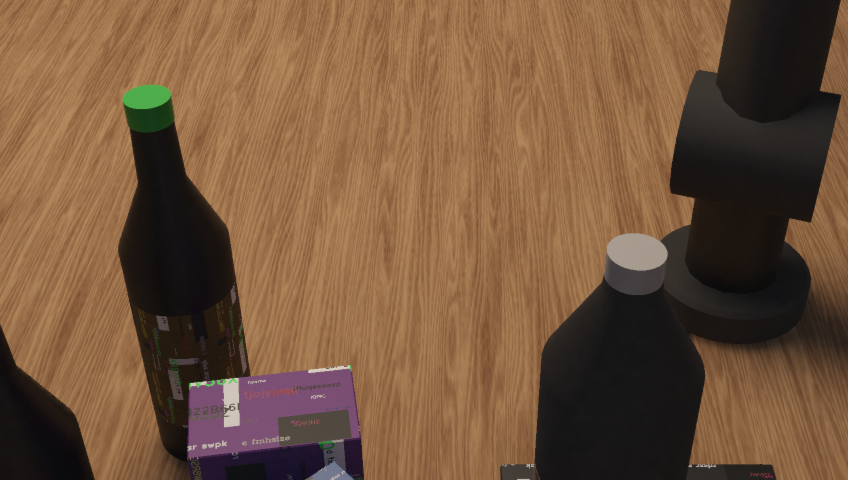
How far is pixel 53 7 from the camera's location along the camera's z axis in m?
1.49

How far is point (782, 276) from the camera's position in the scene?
38.58 inches

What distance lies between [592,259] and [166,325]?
436 millimetres

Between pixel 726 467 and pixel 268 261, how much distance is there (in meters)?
0.47

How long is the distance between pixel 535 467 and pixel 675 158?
0.33m

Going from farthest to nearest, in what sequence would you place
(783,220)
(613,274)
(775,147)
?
(783,220), (775,147), (613,274)

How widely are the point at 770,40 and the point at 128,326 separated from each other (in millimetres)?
582

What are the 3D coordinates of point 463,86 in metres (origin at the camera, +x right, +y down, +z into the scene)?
(0.046, -0.177, 1.313)

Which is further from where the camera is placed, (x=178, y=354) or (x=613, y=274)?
(x=178, y=354)

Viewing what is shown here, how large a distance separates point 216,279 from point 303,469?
16.6cm

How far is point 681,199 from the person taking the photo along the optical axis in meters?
1.13

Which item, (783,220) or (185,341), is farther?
(783,220)

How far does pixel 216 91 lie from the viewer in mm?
1312

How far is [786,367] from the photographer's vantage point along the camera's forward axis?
0.94m

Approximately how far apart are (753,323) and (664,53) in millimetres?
515

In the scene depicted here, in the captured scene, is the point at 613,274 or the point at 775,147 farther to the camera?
the point at 775,147

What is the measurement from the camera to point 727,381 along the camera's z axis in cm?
93.0

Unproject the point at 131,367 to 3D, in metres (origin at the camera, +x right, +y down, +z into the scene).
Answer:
(-0.245, 0.107, 0.953)

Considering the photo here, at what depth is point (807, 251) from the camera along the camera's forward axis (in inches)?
41.84

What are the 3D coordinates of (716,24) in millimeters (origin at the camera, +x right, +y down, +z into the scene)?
(367, -270, 1426)

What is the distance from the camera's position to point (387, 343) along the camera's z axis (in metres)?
0.97

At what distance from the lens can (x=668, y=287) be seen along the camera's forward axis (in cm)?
97.3

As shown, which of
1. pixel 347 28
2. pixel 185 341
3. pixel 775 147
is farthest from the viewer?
pixel 347 28
